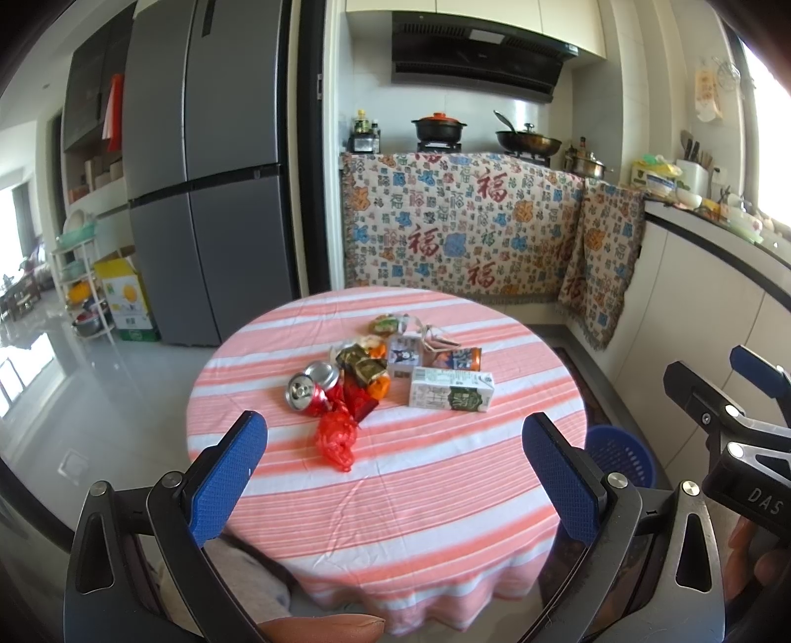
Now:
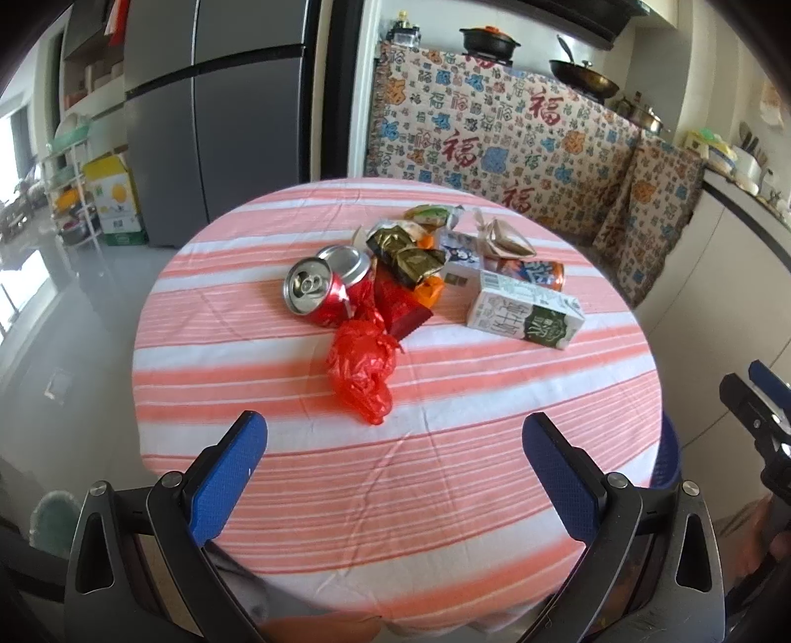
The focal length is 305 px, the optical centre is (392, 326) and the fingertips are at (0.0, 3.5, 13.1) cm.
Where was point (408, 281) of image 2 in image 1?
[363, 383]
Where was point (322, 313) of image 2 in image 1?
[312, 408]
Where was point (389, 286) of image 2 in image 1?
[353, 387]
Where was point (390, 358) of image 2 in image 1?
[352, 433]
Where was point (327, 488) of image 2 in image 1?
[319, 508]
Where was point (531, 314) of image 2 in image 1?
[451, 392]
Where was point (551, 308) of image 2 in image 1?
[465, 386]
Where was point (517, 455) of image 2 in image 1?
[440, 485]
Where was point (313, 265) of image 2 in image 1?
[302, 378]
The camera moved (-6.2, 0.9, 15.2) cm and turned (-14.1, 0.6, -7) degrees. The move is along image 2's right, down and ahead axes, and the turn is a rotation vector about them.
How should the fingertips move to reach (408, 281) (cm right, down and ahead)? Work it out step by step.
In image 1: (363, 383)
Lens distortion: small
Without the rotation = (363, 383) rotated by (14.1, -0.6, 7) degrees = (358, 303)
Shift in x = 358 - 408 = -50 px
Pixels from centre = 358 - 392 = -34 px
Depth = (focal length * move right - pixels from centre * move ahead) / shift = (305 * (-6.2) - (-34) * 15.2) / (-50) = (-1891 - (-516.8)) / (-50) = -1374.2 / (-50) = 27.5 cm
Right of the camera = (x - centre x) * depth / focal length = (408 - 392) * 27.5 / 305 = 1.4 cm
Down from the camera = (y - centre y) * depth / focal length = (281 - 326) * 27.5 / 305 = -4.1 cm
From the fingertips = (right, down, depth) - fingertips = (1.4, -4.1, 27.5) - (0.0, 3.5, 13.1) = (1.4, -7.6, 14.4) cm
Between the fingers? no
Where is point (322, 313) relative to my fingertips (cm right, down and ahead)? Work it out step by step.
In image 1: (312, 408)
Lens distortion: too large to triangulate
Estimated depth ≈ 26.4 cm
Right of the camera = (x - centre x) * depth / focal length = (322 - 392) * 26.4 / 305 = -6.1 cm
Down from the camera = (y - centre y) * depth / focal length = (313 - 326) * 26.4 / 305 = -1.1 cm
From the fingertips = (right, down, depth) - fingertips = (-6.1, -1.1, 26.4) - (0.0, 3.5, 13.1) = (-6.1, -4.6, 13.3) cm
Between the fingers? no
